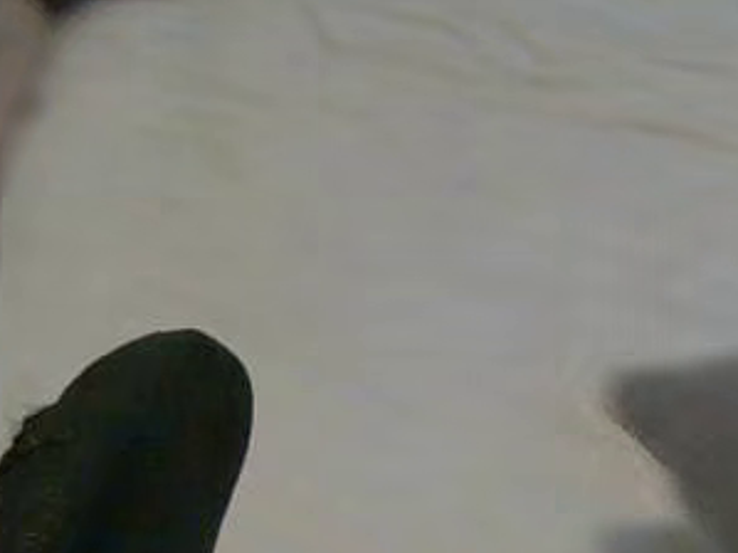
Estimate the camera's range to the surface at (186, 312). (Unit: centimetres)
Around 58.1 cm.

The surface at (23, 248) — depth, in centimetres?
Maybe 67.1 cm.

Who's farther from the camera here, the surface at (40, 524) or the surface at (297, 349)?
The farther one is the surface at (297, 349).

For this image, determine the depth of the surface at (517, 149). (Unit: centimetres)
The camera is 69.7 cm from the surface at (517, 149).

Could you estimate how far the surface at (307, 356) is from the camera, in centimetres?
52.8 cm or so.

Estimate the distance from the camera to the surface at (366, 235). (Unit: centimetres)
It's 62.4 cm away.

